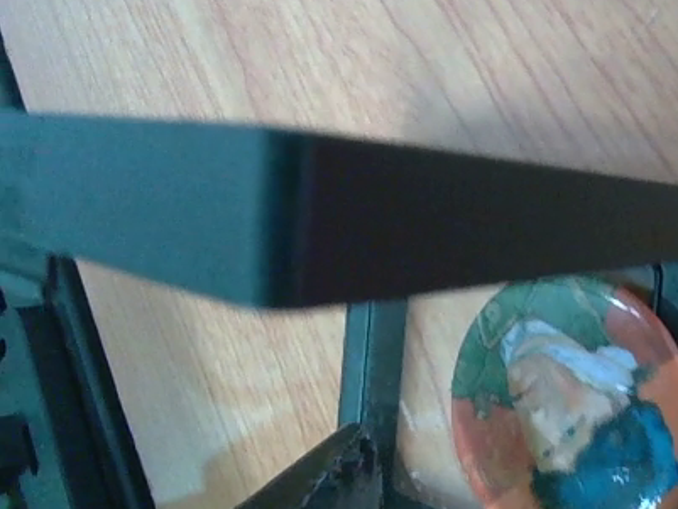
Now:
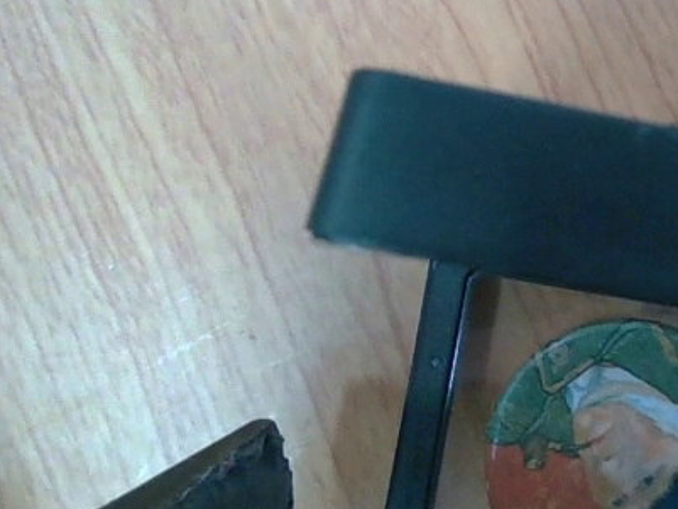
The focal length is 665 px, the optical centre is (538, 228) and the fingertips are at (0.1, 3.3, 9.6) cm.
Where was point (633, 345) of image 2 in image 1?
[550, 297]
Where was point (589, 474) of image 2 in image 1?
[522, 425]
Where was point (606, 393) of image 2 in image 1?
[530, 345]
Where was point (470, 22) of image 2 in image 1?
[426, 45]
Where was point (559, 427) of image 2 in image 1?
[497, 381]
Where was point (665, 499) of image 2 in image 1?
[587, 451]
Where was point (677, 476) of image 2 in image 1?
[596, 427]
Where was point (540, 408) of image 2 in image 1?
[482, 363]
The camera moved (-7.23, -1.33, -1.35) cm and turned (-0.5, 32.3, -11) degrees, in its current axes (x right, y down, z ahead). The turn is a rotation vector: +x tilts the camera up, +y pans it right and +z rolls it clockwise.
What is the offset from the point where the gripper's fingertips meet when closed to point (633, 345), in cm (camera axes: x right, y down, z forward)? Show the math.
In image 1: (550, 297)
Lens distortion: small
Without the rotation = (550, 297) rotated by (0.5, -32.3, 11) degrees = (120, 263)
Parallax in x = 120 − 633 = -513 px
Pixels from centre = 120 − 538 = -418 px
Depth = (focal length × move right − pixels from centre × move ahead) ÷ parallax = (665 × (-7.23) − (-418) × (-1.35)) ÷ (-513) = (-4807.95 − 564.3) ÷ (-513) = -5372.25 ÷ (-513) = 10.5 cm
Right of the camera = (x − centre x) × depth ÷ focal length = (633 − 538) × 10.5 ÷ 665 = 1.5 cm
Down from the camera = (y − centre y) × depth ÷ focal length = (345 − 228) × 10.5 ÷ 665 = 1.8 cm
From the fingertips = (right, down, depth) − fingertips = (1.5, 1.8, 10.5) − (0.1, 3.3, 9.6) = (1.4, -1.5, 0.9) cm
Between the fingers? maybe
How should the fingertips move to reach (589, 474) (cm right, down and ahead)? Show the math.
In image 1: (522, 425)
Lens distortion: small
Without the rotation = (522, 425) rotated by (0.5, -32.3, 11) degrees = (48, 411)
Parallax in x = 48 − 589 = -541 px
Pixels from centre = 48 − 538 = -490 px
Depth = (focal length × move right − pixels from centre × move ahead) ÷ parallax = (665 × (-7.23) − (-490) × (-1.35)) ÷ (-541) = (-4807.95 − 661.5) ÷ (-541) = -5469.45 ÷ (-541) = 10.1 cm
Right of the camera = (x − centre x) × depth ÷ focal length = (589 − 538) × 10.1 ÷ 665 = 0.8 cm
Down from the camera = (y − centre y) × depth ÷ focal length = (474 − 228) × 10.1 ÷ 665 = 3.7 cm
From the fingertips = (right, down, depth) − fingertips = (0.8, 3.7, 10.1) − (0.1, 3.3, 9.6) = (0.7, 0.4, 0.5) cm
Between the fingers? yes
